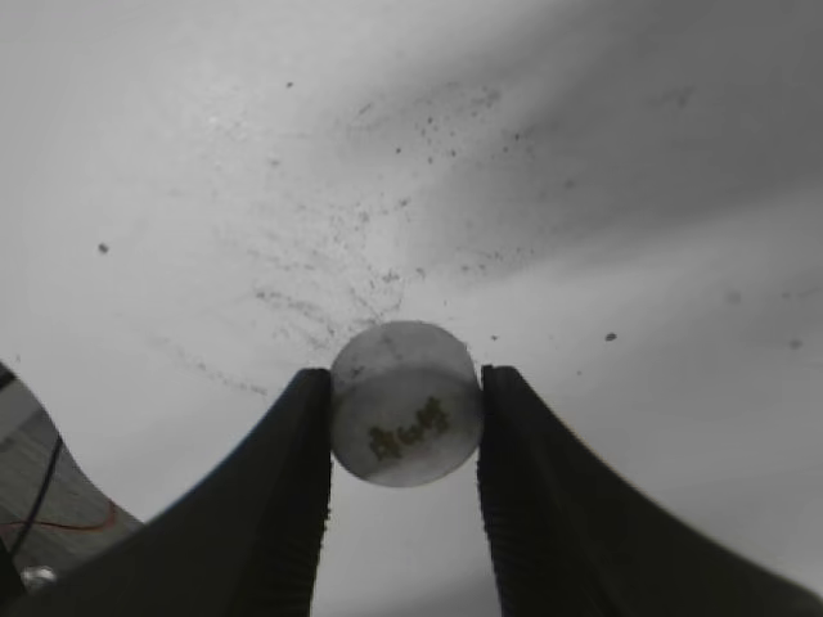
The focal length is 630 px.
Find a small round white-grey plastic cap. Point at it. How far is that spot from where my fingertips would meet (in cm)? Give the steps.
Where the fingertips would meet: pixel (408, 417), depth ≈ 12.1 cm
Small round white-grey plastic cap: pixel (408, 419), depth ≈ 11.4 cm
Forward = object depth - fingertip depth = 11.4 - 12.1 = -0.7 cm
Right of the fingertips ≈ 0.0 cm
Down from the fingertips ≈ -0.1 cm
Straight-line distance = sqrt(forward^2 + right^2 + down^2) = sqrt((-0.7)^2 + 0.0^2 + (-0.1)^2) = 0.7 cm
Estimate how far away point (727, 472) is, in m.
0.181
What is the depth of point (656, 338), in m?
0.162
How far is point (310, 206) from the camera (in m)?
0.158
